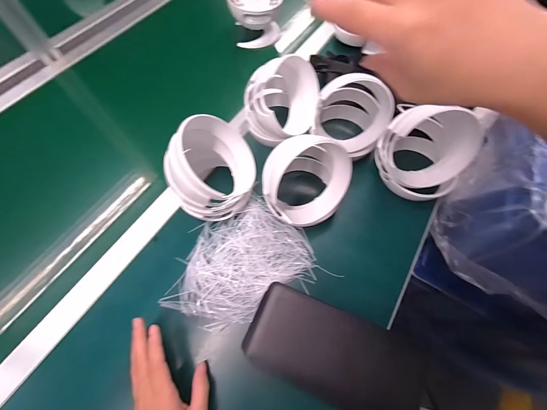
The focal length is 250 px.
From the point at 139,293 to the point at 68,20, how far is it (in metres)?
1.236

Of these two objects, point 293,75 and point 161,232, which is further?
point 293,75

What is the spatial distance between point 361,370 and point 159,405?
0.669 feet

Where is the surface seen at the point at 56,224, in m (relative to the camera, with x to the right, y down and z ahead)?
(-0.564, 0.051, 0.648)

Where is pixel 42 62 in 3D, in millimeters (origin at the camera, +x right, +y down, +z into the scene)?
(-504, -312, 545)

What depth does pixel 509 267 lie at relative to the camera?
0.317 meters

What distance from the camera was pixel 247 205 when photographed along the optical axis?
0.399m

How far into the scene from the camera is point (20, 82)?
531 mm

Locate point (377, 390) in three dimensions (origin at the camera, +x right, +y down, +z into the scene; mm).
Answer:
(90, 161, 216)

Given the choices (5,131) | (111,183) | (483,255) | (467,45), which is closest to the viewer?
(467,45)

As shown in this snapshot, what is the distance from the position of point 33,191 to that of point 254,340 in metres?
0.689

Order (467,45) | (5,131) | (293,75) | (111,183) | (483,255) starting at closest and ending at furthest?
(467,45) < (483,255) < (293,75) < (5,131) < (111,183)

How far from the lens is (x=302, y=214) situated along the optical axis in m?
0.362

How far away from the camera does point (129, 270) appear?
1.201 ft

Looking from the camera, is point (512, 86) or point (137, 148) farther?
point (137, 148)

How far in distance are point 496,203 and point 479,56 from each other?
0.283 metres

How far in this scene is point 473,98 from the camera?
6.02 inches

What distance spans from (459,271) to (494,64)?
1.053ft

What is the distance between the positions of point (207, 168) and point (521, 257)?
1.485ft

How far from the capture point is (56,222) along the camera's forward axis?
0.648 m

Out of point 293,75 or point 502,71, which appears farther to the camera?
point 293,75

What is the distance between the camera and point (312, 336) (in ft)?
0.760

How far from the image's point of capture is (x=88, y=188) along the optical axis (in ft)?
2.384
